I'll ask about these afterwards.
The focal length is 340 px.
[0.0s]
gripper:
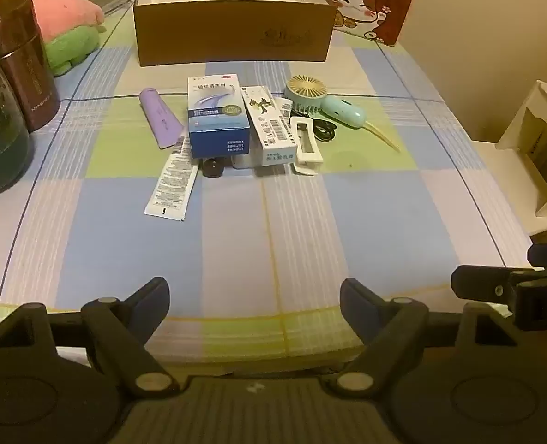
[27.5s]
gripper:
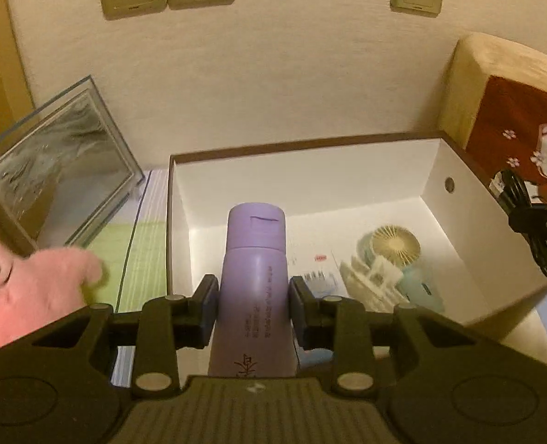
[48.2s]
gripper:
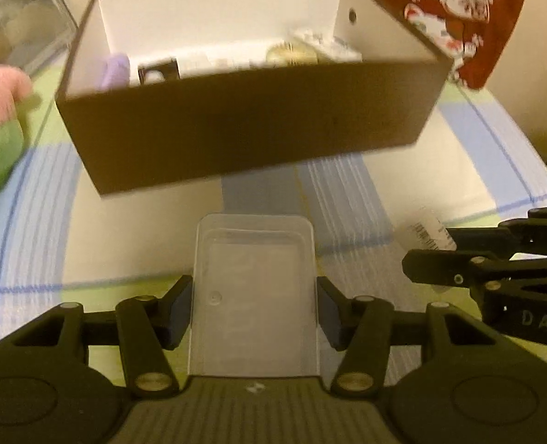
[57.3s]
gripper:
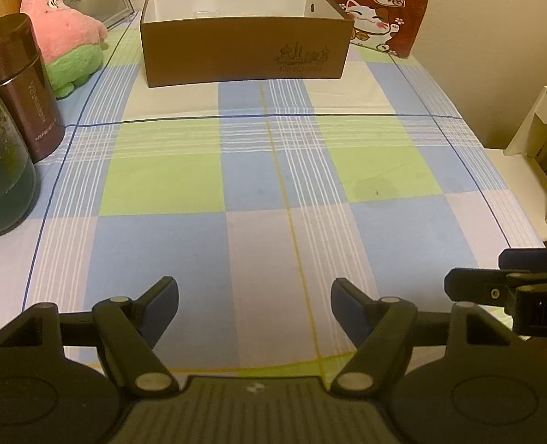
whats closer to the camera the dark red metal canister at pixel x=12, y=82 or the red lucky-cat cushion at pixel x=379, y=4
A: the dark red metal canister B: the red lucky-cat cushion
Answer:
A
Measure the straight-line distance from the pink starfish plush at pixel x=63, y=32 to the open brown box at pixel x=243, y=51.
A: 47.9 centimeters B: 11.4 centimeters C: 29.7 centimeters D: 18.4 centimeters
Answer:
C
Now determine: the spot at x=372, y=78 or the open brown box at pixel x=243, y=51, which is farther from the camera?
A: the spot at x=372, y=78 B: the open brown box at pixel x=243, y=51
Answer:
A
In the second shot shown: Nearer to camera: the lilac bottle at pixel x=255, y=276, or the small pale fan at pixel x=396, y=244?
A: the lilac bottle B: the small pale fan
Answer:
A
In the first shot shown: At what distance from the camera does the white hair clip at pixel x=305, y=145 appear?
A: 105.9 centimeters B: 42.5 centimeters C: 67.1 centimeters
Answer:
B
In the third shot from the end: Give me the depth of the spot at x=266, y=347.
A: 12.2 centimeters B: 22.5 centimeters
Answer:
A
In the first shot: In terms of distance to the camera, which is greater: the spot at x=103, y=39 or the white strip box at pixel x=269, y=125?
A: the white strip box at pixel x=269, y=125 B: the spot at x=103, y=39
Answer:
B
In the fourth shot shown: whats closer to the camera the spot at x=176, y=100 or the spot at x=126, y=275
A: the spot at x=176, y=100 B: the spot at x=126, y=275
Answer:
B
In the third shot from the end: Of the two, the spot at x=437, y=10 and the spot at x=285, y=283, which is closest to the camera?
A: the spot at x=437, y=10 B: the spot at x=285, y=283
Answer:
B
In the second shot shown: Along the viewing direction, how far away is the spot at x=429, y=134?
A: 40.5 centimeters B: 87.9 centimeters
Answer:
A
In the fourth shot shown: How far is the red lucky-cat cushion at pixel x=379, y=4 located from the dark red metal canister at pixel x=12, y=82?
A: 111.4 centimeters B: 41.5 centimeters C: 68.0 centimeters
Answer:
C
